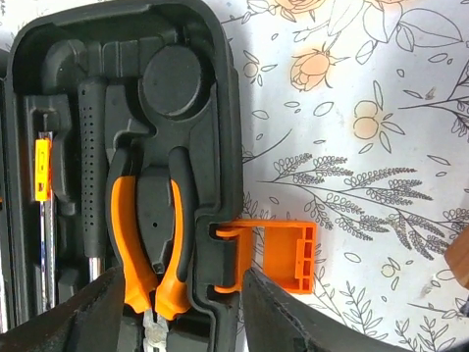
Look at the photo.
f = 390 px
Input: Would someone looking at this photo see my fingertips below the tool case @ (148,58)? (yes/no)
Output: yes
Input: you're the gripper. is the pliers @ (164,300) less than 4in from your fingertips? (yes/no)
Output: yes
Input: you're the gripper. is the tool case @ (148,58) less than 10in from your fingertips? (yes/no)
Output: yes
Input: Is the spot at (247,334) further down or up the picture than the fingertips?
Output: down
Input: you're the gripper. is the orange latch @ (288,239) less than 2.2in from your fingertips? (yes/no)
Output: no
